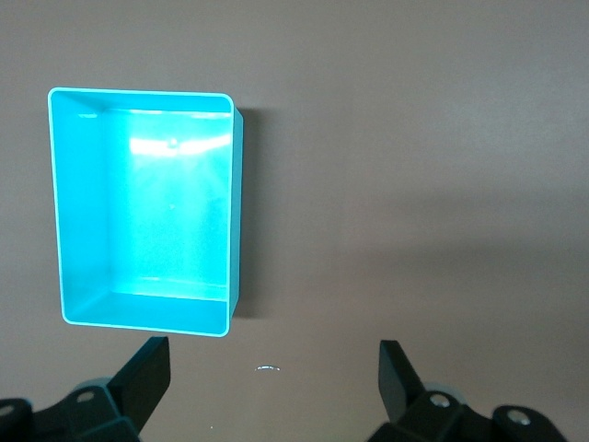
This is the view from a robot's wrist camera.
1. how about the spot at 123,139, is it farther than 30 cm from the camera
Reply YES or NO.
YES
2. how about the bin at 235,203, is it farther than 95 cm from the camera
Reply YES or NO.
NO
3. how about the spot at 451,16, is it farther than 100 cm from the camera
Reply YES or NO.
NO
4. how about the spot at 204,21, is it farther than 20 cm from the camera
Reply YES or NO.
YES
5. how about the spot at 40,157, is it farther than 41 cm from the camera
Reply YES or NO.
YES
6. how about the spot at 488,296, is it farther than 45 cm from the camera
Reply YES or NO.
YES
